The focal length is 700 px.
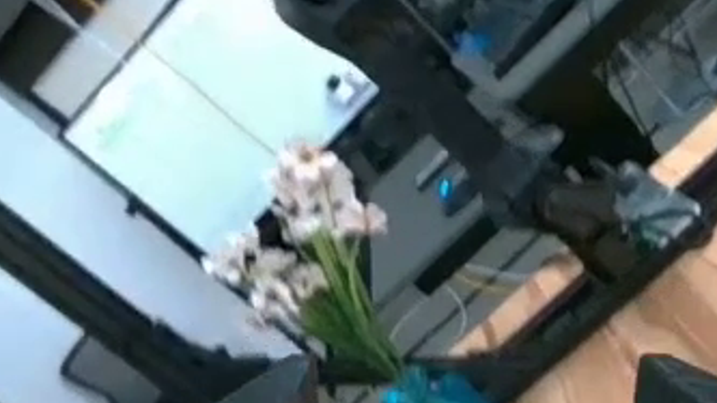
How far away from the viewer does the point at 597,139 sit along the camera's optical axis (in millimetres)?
939

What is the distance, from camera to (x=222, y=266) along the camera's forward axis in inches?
19.18

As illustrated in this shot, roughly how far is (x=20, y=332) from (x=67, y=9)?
1.474 metres

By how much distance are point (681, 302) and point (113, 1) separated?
3.183 metres

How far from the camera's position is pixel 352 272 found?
492 mm

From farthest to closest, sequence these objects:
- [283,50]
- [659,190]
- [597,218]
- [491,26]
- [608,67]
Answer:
[283,50] > [491,26] > [608,67] > [659,190] > [597,218]

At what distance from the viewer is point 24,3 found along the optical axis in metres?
3.312

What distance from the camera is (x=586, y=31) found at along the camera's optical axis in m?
0.888

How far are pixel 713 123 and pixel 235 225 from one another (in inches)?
111.52

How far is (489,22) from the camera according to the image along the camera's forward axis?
1.192 m

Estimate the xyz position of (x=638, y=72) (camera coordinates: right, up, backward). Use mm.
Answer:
(1344, 618, -3286)

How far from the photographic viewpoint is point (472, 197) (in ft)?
3.215

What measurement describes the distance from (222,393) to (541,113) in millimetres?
550

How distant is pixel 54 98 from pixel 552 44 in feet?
9.756

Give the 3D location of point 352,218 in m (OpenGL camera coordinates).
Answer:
(-0.003, -0.012, -0.474)

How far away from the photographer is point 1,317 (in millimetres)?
3271

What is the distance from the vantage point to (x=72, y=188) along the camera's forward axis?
3.401m

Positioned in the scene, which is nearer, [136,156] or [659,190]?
[659,190]

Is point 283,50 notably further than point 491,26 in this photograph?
Yes

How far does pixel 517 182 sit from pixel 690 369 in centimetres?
50.1

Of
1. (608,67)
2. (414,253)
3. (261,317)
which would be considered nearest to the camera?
(261,317)

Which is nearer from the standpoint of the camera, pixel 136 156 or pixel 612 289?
pixel 612 289

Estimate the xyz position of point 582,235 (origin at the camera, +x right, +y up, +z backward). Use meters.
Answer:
(0.195, -0.030, -0.590)
